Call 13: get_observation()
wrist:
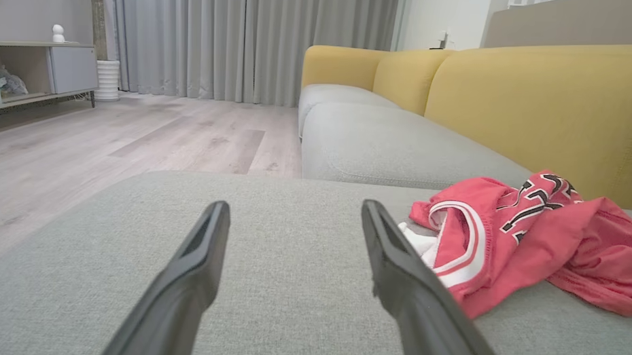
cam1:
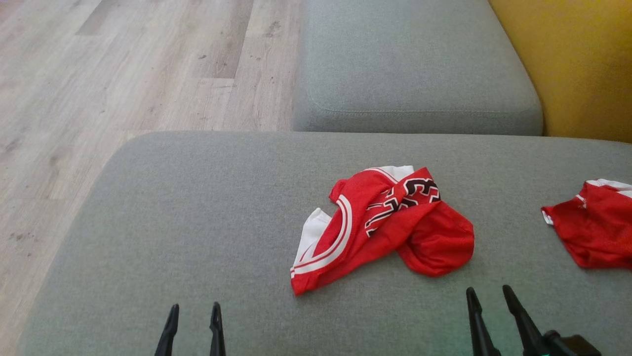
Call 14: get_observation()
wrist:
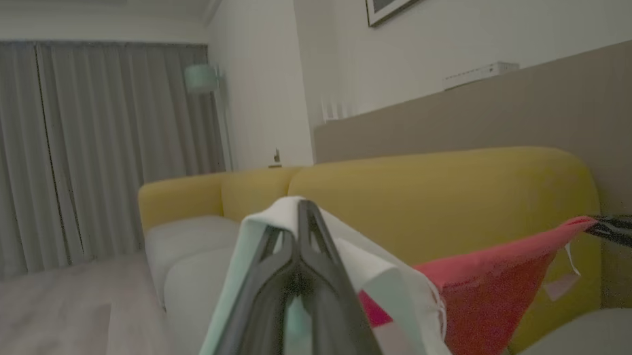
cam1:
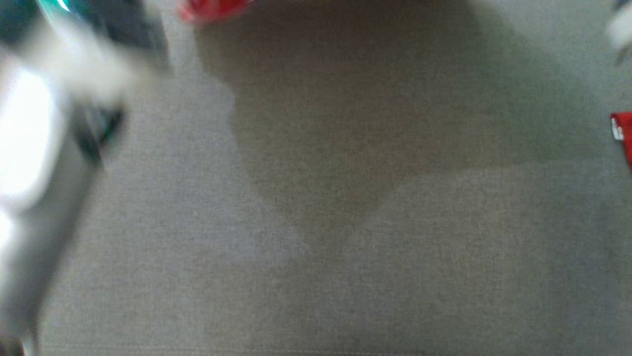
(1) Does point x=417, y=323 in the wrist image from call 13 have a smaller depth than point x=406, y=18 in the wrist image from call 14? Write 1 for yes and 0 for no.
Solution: 1
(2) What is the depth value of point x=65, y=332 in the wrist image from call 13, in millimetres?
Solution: 211
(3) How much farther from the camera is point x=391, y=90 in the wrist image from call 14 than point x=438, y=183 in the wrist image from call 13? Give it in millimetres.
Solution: 1020
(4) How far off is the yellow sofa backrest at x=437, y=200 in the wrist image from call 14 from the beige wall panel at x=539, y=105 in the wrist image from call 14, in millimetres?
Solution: 392
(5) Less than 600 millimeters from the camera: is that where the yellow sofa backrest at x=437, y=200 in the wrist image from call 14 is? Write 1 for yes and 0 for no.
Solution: 0
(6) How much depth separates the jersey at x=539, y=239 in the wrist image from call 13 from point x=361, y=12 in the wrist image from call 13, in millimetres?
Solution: 3271
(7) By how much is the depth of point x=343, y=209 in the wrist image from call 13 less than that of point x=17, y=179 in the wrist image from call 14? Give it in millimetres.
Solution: 2237
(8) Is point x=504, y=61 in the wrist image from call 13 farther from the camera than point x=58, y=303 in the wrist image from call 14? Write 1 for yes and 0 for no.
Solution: 0
